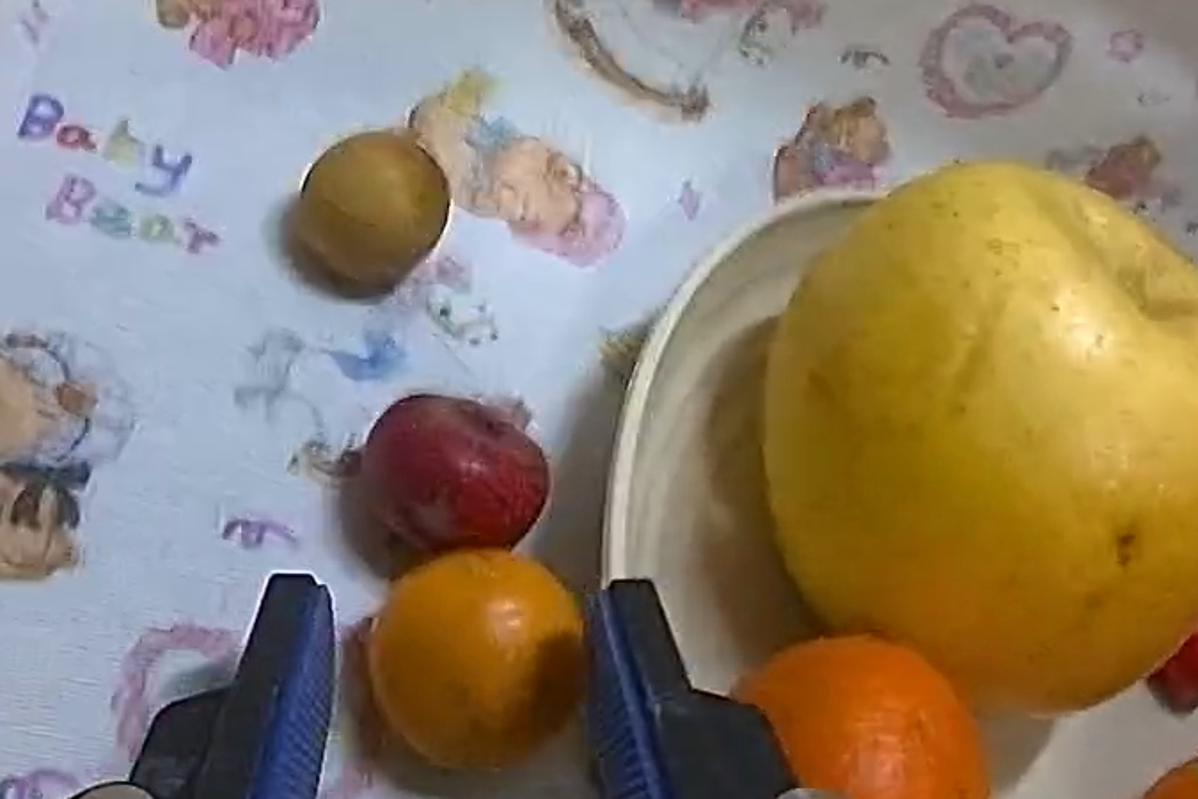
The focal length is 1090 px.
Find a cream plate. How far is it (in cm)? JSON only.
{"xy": [661, 384], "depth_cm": 16.5}
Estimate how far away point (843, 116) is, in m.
0.226
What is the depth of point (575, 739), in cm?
15.1
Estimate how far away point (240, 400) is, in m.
0.161
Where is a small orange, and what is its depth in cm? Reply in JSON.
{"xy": [478, 657], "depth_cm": 12.8}
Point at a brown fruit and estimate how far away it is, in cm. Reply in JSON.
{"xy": [371, 210], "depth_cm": 16.7}
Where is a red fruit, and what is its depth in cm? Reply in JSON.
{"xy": [455, 474], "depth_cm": 14.3}
